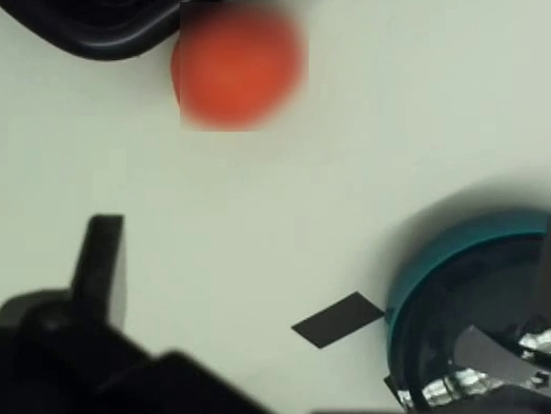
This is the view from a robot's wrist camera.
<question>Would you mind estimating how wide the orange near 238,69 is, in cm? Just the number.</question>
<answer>5.2</answer>
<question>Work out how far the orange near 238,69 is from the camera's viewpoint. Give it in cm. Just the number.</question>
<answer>28.1</answer>
